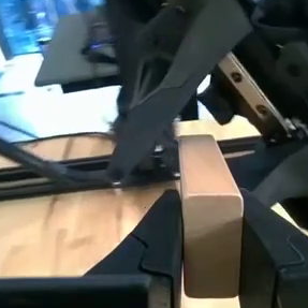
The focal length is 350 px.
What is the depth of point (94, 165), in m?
0.656
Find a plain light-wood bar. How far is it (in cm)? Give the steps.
Location: (208, 220)
Opposite edges: (182, 217), (242, 215)
Span in pixels = √((242 - 182)² + (217 - 215)²) = 60 px
Physical span ≈ 1.5 cm
Distance = focal length · physical span / span in pixels = 350 · 1.5 / 60 = 8.8 cm
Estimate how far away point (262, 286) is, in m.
0.067
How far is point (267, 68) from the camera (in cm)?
15.2
